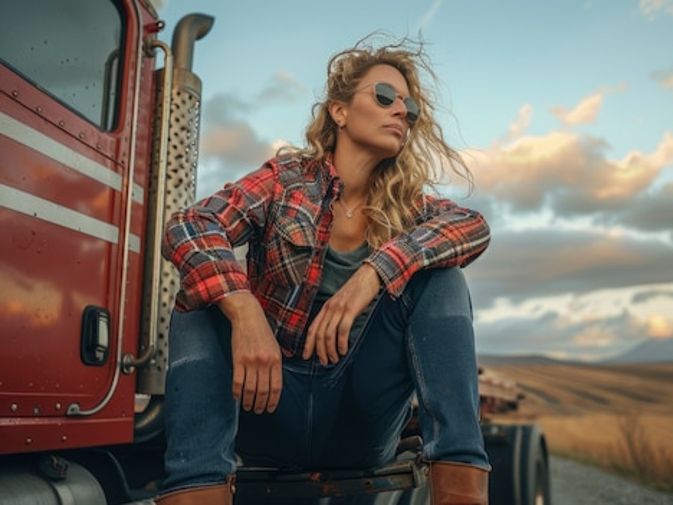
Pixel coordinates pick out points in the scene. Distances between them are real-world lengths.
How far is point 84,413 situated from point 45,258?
0.51 m

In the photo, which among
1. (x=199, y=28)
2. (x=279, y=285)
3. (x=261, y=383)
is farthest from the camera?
(x=199, y=28)

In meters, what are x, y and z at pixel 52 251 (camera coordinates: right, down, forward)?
(-0.88, 0.00, 2.24)

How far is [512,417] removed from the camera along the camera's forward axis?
632 cm

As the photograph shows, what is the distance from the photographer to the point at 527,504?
384cm

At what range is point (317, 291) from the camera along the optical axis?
6.39ft

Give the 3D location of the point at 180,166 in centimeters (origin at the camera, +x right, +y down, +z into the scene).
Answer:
(-62, -34, 285)

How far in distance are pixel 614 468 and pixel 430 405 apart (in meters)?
9.96

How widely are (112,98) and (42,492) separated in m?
1.38

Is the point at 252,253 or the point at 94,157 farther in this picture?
the point at 94,157

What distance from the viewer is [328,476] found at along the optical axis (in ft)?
6.00

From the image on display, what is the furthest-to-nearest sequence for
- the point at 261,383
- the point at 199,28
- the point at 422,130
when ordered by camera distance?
1. the point at 199,28
2. the point at 422,130
3. the point at 261,383

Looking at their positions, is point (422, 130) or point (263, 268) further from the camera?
point (422, 130)

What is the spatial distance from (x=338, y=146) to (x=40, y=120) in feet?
3.03

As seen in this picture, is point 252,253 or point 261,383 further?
point 252,253

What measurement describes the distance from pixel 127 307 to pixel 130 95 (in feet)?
2.59

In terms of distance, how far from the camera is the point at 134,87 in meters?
2.70

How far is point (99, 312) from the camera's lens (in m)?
2.41

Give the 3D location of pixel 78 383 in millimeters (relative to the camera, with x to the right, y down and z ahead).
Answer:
(-822, 418, 2305)

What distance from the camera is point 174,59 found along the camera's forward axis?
2.99 metres

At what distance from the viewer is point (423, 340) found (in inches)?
68.3

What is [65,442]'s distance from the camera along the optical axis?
7.26ft

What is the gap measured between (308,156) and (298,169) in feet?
0.39
